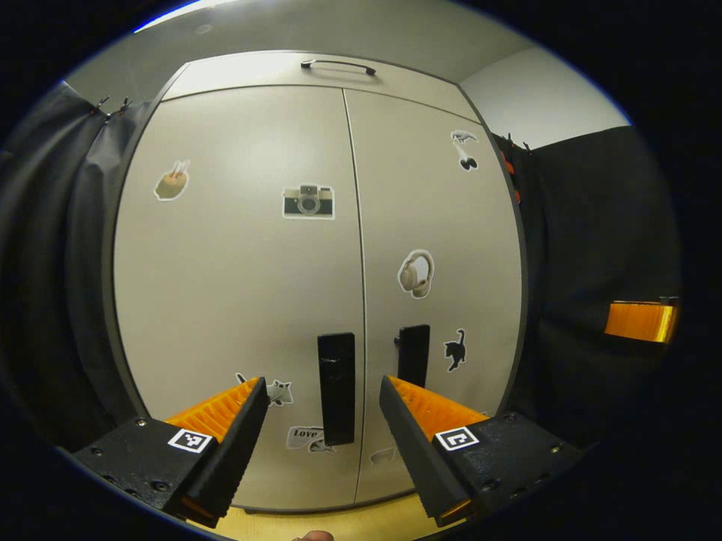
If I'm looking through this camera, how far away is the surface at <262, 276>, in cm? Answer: 16.5
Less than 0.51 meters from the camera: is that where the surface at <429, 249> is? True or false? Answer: true
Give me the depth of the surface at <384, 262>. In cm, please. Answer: 19.9
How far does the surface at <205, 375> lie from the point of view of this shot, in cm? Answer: 14.2
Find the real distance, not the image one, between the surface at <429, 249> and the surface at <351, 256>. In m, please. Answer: 0.076
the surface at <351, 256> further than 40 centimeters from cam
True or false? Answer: false
